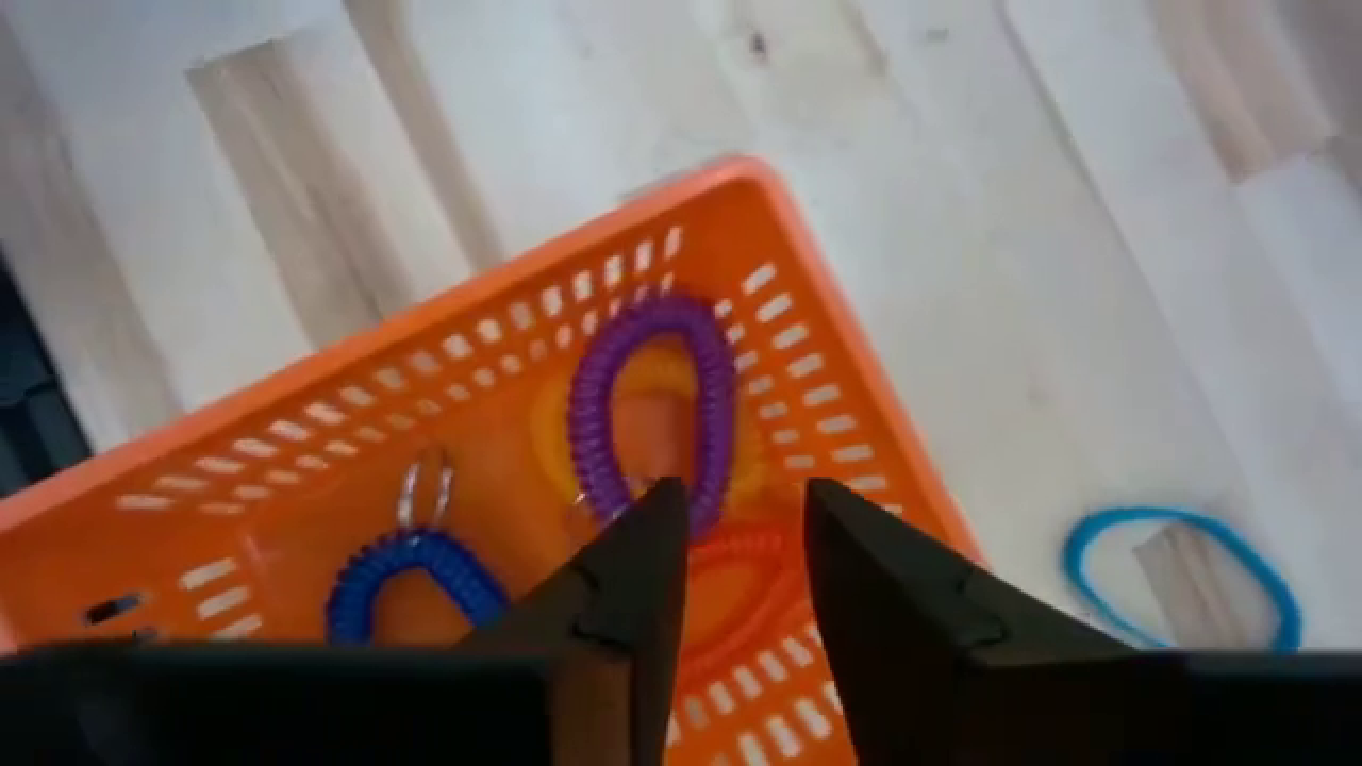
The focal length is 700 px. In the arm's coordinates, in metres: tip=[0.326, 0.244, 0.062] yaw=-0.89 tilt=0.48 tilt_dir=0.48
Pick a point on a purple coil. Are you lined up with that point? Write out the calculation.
Purple coil: pixel (665, 315)
Going straight down, the gripper lands at: (707, 490)
Error right in the image ≈ -0.011 m
Error up in the image ≈ 0.041 m
Image right, in the arm's axes = (cos(yaw), sin(yaw)) = (cos(-0.89), sin(-0.89)) = (0.629, -0.777)
Image up, in the arm's axes = (-sin(yaw), cos(yaw)) = (0.777, 0.629)
Move = error right * image right + error up * image up = -0.011 * (0.629, -0.777) + 0.041 * (0.777, 0.629) = (0.025, 0.034) m
Target = tip + move = (0.326, 0.244) + (0.025, 0.034) = (0.351, 0.278) m
Distance to move = sqrt(0.025^2 + 0.034^2) = 0.042 m
Lined up (within 0.02 m)? 0.042 >= 0.02, so no
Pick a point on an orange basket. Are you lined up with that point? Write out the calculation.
Orange basket: pixel (186, 541)
Going straight down, the gripper lands at: (707, 490)
Error right in the image ≈ -0.112 m
Error up in the image ≈ -0.011 m
Image right, in the arm's axes = (cos(yaw), sin(yaw)) = (cos(-0.89), sin(-0.89)) = (0.629, -0.777)
Image up, in the arm's axes = (-sin(yaw), cos(yaw)) = (0.777, 0.629)
Move = error right * image right + error up * image up = -0.112 * (0.629, -0.777) + (-0.011) * (0.777, 0.629) = (-0.079, 0.080) m
Target = tip + move = (0.326, 0.244) + (-0.079, 0.080) = (0.247, 0.324) m
Distance to move = sqrt((-0.079)^2 + 0.080^2) = 0.112 m
Lined up (within 0.02 m)? 0.112 >= 0.02, so no
